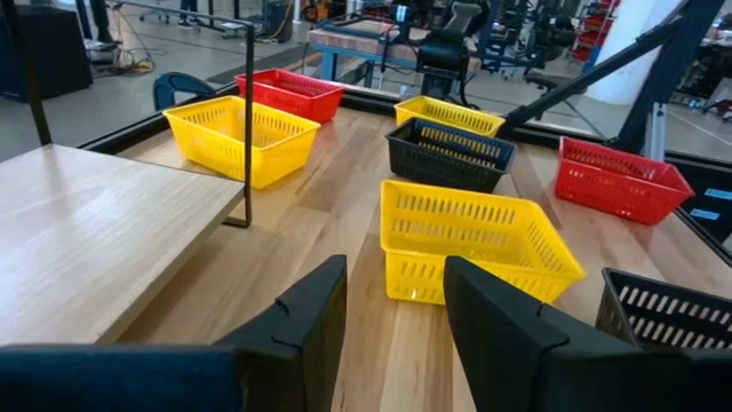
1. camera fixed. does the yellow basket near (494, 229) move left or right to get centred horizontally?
left
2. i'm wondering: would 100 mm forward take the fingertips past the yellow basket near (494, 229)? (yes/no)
no
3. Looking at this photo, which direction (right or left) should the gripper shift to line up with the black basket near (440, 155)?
right
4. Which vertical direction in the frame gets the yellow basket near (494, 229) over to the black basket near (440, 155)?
up
